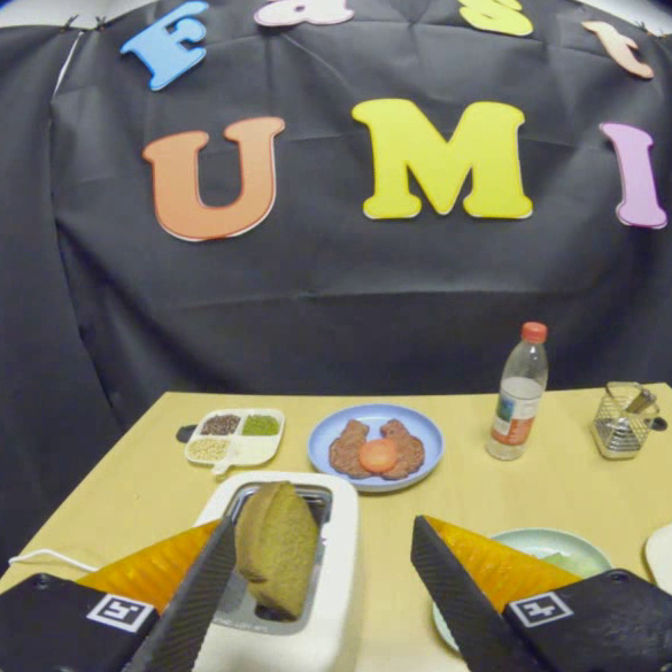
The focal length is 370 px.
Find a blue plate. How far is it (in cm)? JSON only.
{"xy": [370, 414], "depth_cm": 64.0}
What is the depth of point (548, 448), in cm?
50.6
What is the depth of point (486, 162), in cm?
61.4
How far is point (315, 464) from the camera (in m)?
0.511
